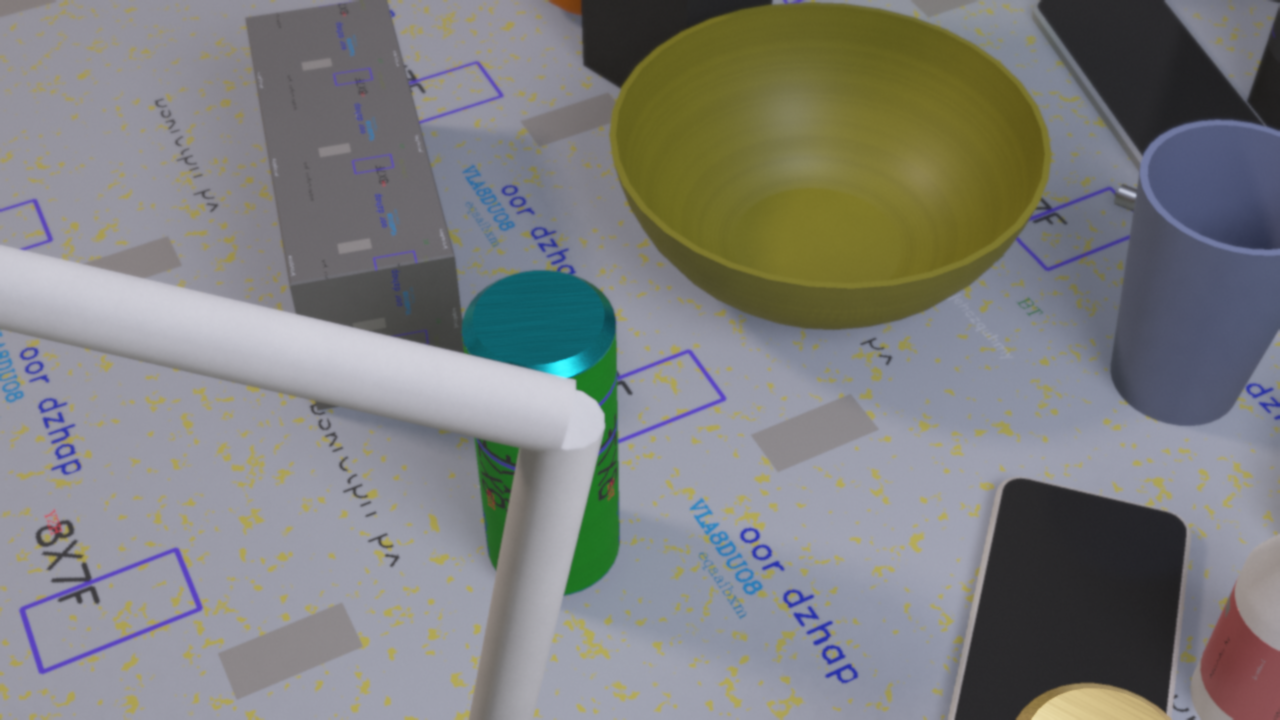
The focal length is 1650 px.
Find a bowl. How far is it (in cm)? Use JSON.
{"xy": [828, 161], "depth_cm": 80.8}
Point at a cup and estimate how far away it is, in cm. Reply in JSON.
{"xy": [1197, 282], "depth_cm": 63.6}
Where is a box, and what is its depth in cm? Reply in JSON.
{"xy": [353, 175], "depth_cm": 69.8}
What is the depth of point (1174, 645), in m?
0.623
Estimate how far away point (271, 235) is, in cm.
78.6
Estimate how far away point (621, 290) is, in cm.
76.1
